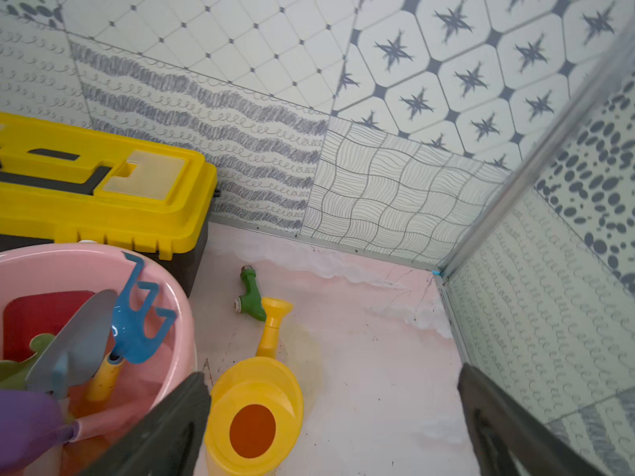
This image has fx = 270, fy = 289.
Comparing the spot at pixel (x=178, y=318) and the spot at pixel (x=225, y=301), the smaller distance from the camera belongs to the spot at pixel (x=178, y=318).
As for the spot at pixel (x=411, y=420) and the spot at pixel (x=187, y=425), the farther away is the spot at pixel (x=411, y=420).
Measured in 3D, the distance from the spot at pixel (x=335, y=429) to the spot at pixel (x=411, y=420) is 0.124 m.
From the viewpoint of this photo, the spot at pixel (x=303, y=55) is 0.412 m away.
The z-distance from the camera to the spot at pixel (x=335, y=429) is 0.378 m.
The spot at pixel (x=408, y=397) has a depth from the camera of 0.432 m.
